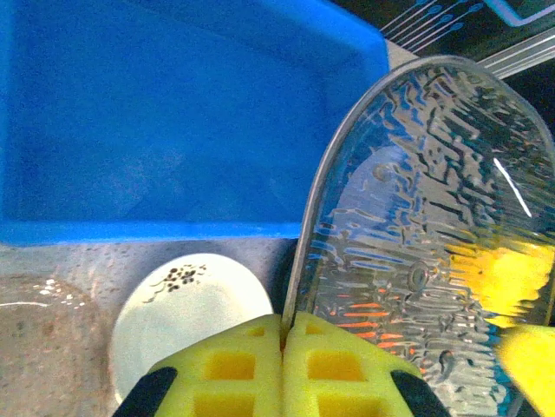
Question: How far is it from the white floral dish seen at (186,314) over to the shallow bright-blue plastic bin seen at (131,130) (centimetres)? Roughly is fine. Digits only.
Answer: 17

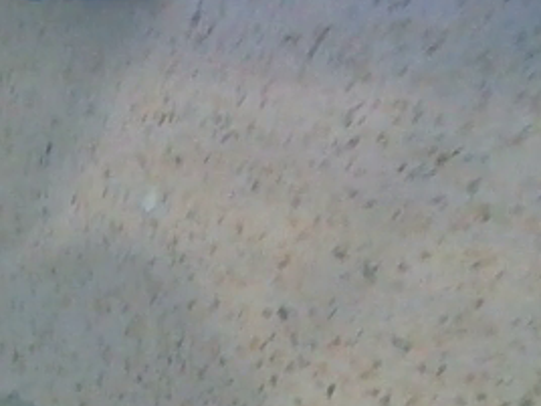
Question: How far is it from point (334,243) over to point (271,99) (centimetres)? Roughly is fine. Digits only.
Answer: 6

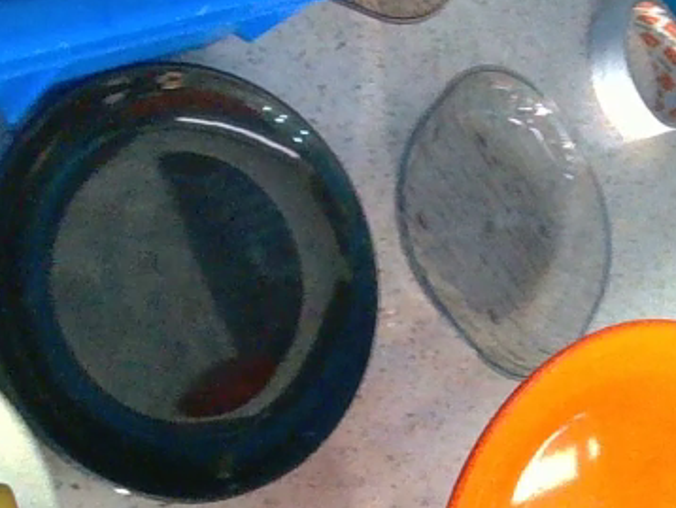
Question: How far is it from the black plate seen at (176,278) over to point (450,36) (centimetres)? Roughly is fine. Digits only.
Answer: 20

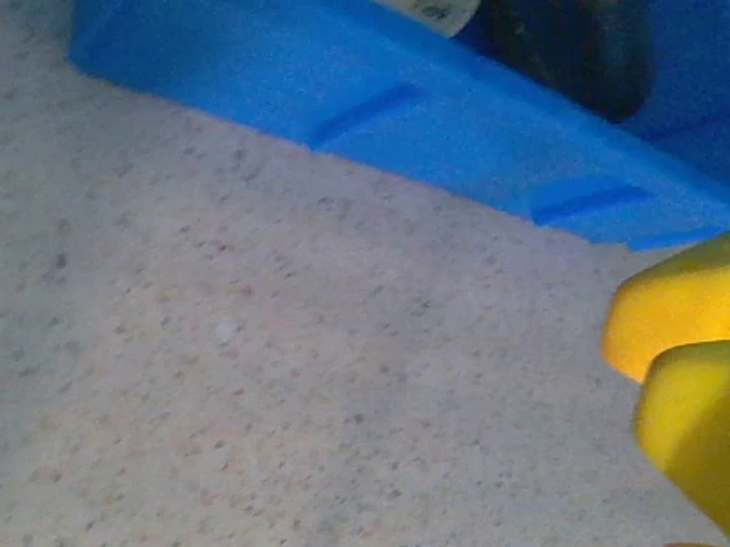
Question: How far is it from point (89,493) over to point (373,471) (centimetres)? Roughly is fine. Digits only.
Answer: 12

